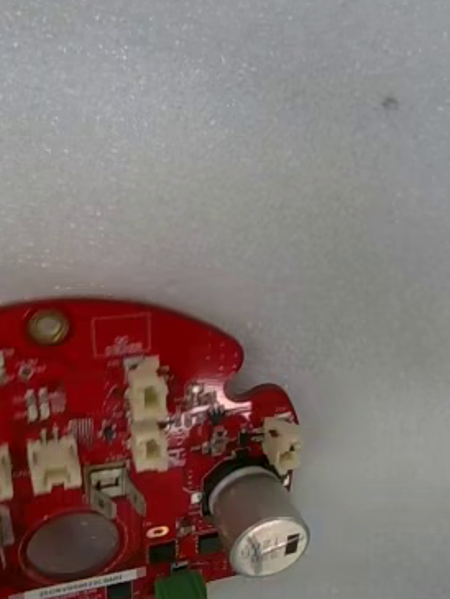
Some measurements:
How much distance separates the camera from the round red circuit board @ x=69, y=488?
about 11.8 cm
Between point x=5, y=330 and point x=192, y=532, which is at greater depth?
point x=192, y=532
What distance is point x=424, y=38 from the camera at?
about 11.0 cm
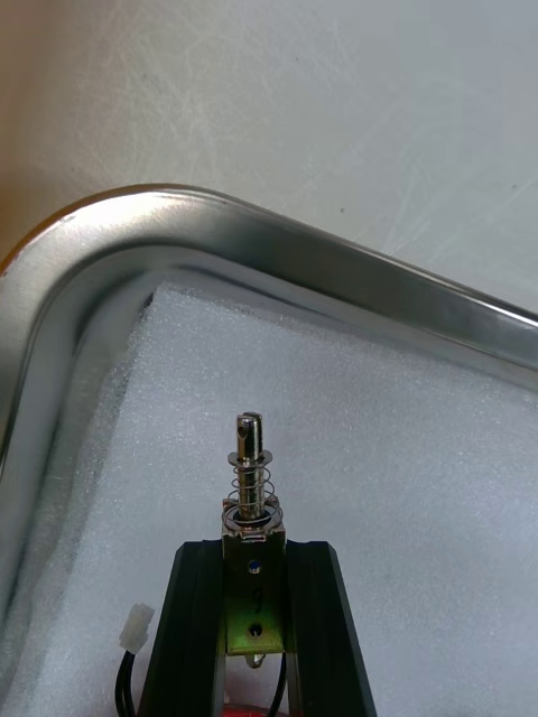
How much distance separates the camera from the metal tray @ x=336, y=260?
about 8.9 cm
Between point x=436, y=350 and point x=237, y=639, which is at greater depth?
point x=436, y=350
What distance is point x=203, y=178 from the camera at?
about 11.1 cm
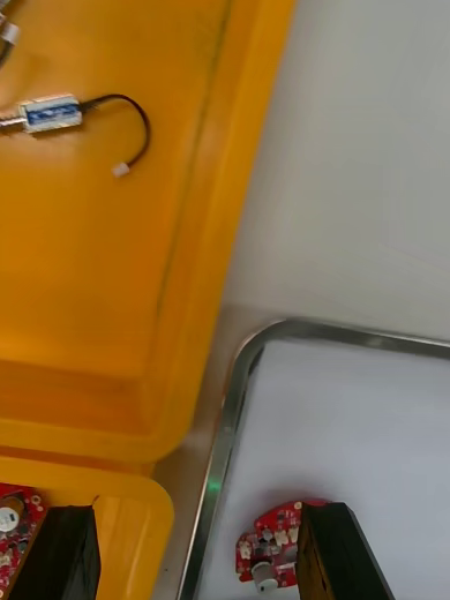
How much distance separates the camera from the circuit board @ x=275, y=541?
about 32.9 cm
Between point x=263, y=152 and point x=80, y=479, which is at greater depth?
point x=263, y=152
What distance is point x=244, y=312 from the camera at?
about 30.2 cm
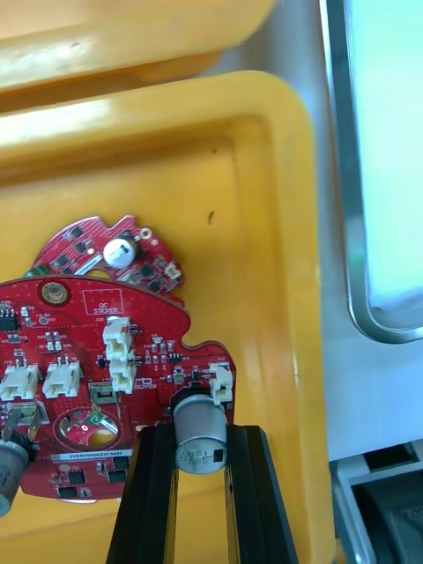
How much distance separates the camera from point x=67, y=200?
about 19.3 cm
Between point x=267, y=190 and point x=204, y=248, which is at greater depth?
point x=204, y=248
What distance is point x=302, y=363 from the camera at?
about 16.9 cm
